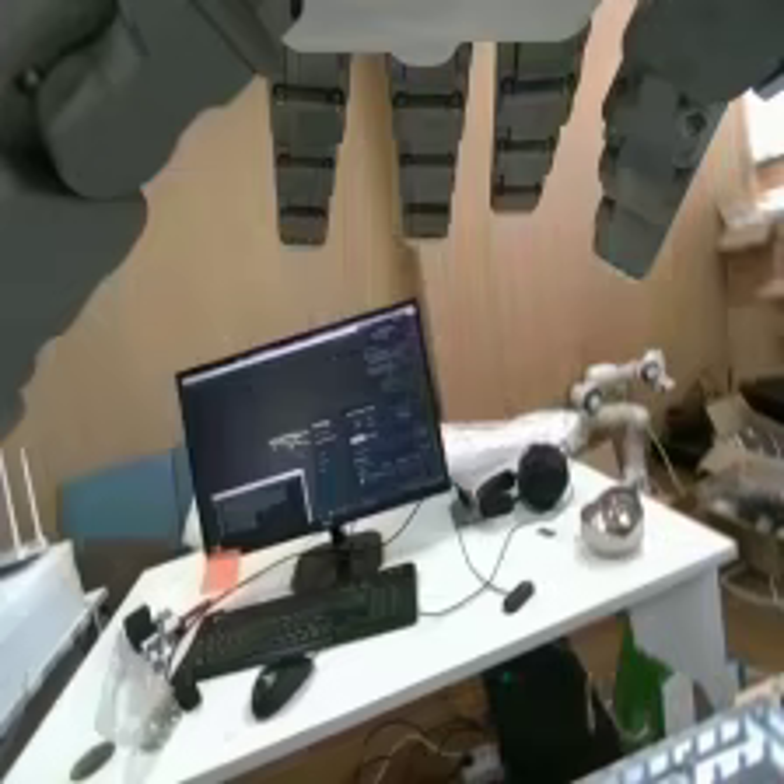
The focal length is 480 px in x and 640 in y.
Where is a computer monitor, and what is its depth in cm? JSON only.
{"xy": [330, 428], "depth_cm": 104.3}
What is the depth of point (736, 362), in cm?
310.3
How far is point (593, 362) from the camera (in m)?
2.902
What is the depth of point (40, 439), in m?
2.548
